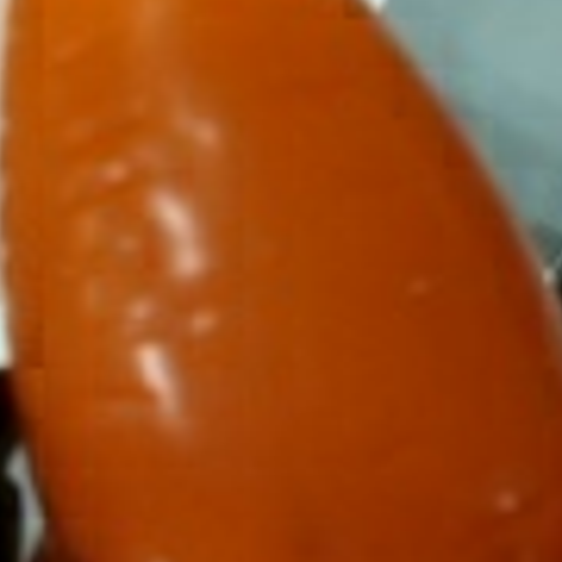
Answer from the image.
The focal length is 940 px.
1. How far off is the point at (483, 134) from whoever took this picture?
28.1 centimetres
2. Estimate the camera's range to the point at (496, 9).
27.0 centimetres
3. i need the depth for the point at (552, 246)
29.1 centimetres
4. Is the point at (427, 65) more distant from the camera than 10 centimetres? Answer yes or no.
yes
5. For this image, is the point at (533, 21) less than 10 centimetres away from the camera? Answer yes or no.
no
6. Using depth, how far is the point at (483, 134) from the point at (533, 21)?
3.3 centimetres
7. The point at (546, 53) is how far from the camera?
27.3 centimetres
